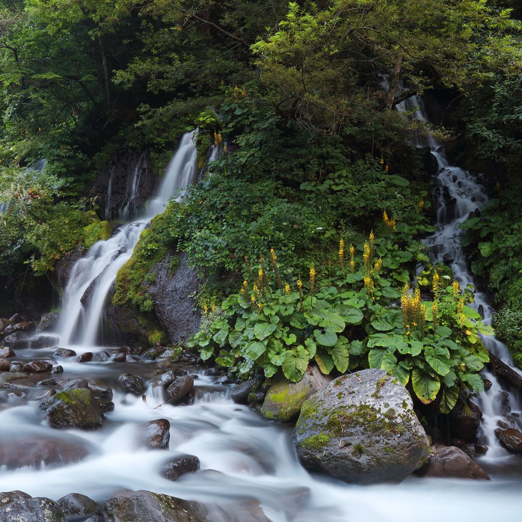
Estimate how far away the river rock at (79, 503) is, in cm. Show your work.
Edge pixels: (58, 505), (97, 503)
Real size ≈ 30.8 cm
Apparent size = √((97 − 58)² + (505 − 503)²) = 39 px
Focal length ≈ 430 px
Distance = focal length × real size ÷ apparent size = 430 × 30.8 ÷ 39 = 339.6 cm
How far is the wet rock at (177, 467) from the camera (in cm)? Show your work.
Edge pixels: (161, 474), (198, 458)
Real size ≈ 40.1 cm
Apparent size = √((198 − 161)² + (474 − 458)²) = 40 px
Distance = focal length × real size ÷ apparent size = 430 × 40.1 ÷ 40 = 431.1 cm
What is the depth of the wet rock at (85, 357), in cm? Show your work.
Edge pixels: (75, 359), (93, 356)
Real size ≈ 31.4 cm
Apparent size = √((93 − 75)² + (359 − 356)²) = 18 px
Distance = focal length × real size ÷ apparent size = 430 × 31.4 ÷ 18 = 750.1 cm
